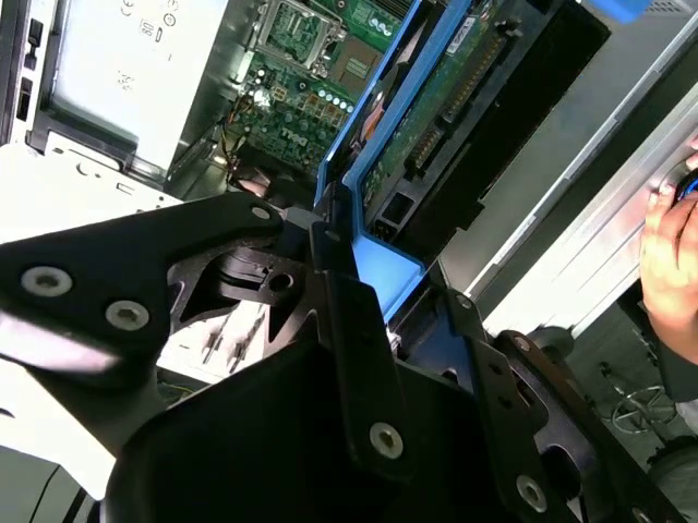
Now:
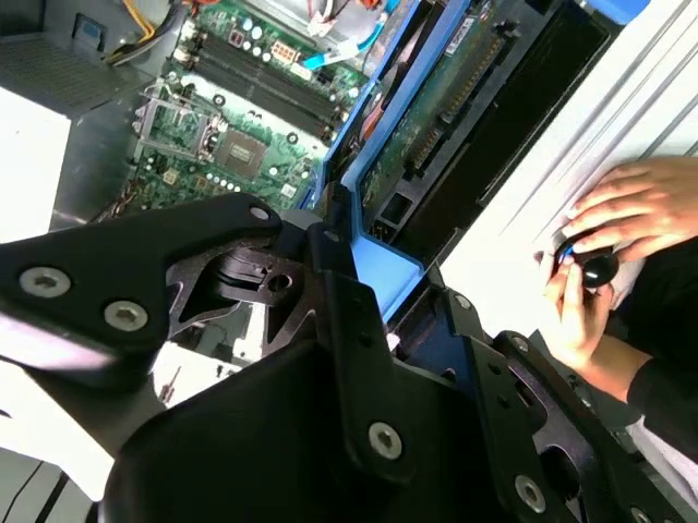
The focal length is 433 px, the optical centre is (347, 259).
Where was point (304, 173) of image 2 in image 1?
hidden
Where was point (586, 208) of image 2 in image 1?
out of view
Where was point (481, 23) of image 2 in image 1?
moved
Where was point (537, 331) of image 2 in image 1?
[639, 281]
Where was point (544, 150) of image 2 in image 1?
hidden
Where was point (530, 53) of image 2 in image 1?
moved
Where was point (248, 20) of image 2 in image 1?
out of view
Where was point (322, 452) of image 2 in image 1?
on the gripper
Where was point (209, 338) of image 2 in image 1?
hidden
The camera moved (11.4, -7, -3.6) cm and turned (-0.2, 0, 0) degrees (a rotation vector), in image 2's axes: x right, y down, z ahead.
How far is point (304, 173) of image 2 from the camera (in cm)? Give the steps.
Same point in image 1: hidden, so can't triangulate
Depth ≈ 43.2 cm
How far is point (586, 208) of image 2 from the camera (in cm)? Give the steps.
Same point in image 1: out of view, so can't triangulate
Depth ≈ 46.2 cm
